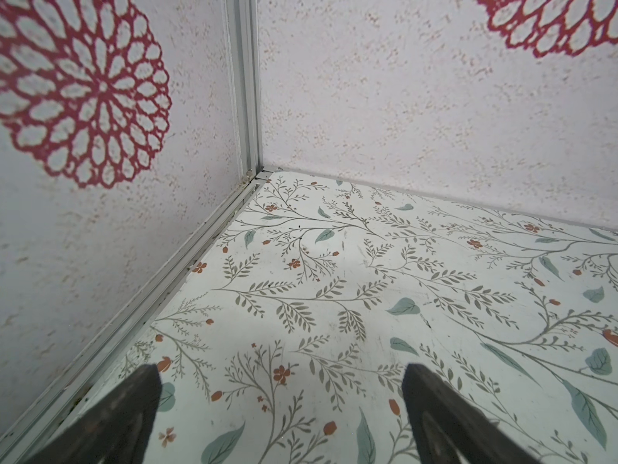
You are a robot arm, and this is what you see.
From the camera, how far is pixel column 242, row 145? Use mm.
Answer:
approx. 468 mm
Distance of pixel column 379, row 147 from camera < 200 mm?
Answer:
no
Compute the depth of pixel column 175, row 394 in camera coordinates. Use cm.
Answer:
approx. 18.8 cm
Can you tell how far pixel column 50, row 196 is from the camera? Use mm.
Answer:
approx. 193 mm
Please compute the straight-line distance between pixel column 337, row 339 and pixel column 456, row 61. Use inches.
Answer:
approx. 14.1 in
